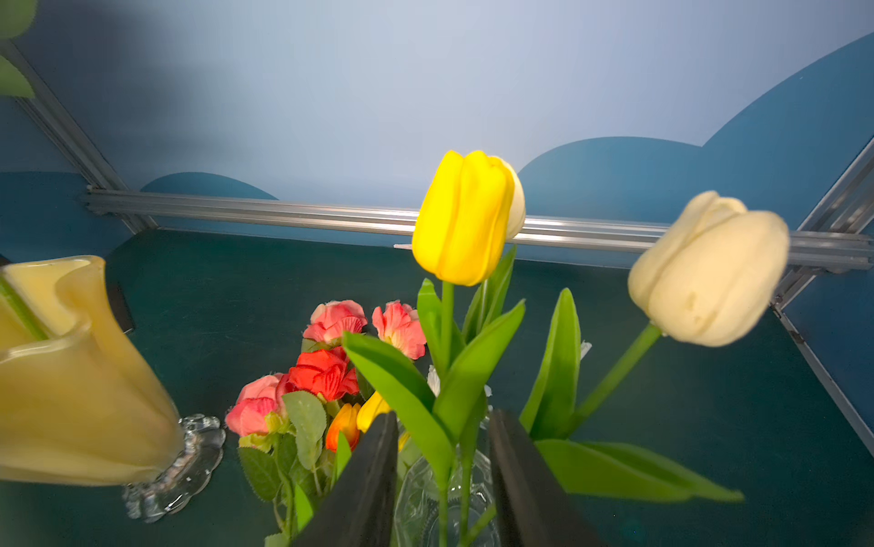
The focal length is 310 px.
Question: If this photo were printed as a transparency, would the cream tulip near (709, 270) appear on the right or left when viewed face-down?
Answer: Left.

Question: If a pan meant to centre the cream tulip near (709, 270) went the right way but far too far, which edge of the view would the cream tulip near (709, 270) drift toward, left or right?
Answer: Left.

